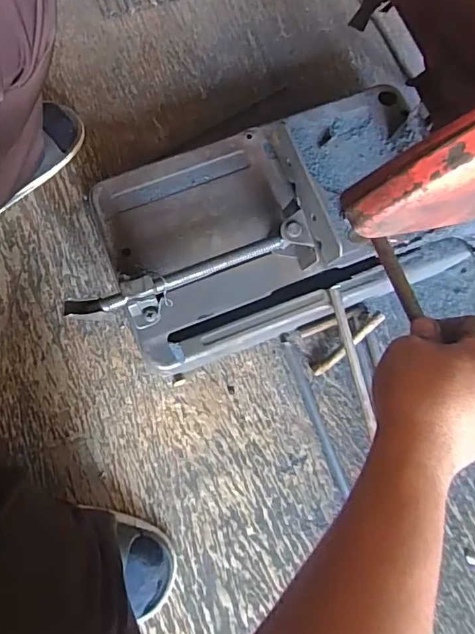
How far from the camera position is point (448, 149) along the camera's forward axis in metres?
0.228

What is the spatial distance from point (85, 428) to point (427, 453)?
0.440 meters

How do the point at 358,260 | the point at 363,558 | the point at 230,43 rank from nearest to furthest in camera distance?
1. the point at 363,558
2. the point at 358,260
3. the point at 230,43

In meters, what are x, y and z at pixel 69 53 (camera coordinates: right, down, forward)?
(-0.257, -0.402, 0.674)

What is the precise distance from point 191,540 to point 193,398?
15.9 cm

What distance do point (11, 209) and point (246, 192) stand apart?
12.93 inches

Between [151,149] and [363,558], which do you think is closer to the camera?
[363,558]

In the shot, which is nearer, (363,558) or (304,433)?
(363,558)

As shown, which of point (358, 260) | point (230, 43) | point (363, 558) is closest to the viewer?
point (363, 558)

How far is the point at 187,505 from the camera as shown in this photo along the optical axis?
64.2 cm

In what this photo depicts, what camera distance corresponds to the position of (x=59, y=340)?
63.9 cm

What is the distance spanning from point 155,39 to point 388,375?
620mm

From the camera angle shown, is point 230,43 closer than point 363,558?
No

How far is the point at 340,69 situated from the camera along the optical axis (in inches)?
28.82

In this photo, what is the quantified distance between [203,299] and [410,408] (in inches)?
12.64

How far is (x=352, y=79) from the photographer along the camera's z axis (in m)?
0.733

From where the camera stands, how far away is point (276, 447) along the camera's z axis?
0.663m

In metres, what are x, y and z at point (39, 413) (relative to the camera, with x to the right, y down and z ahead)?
(-0.254, 0.118, 0.626)

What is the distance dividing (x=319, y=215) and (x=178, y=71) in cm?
33.3

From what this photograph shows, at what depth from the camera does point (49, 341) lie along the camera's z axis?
637 mm

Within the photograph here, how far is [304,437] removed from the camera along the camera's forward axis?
0.671 m

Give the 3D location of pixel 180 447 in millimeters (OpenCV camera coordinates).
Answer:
(-78, 155, 647)

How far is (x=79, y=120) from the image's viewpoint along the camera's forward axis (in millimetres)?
654
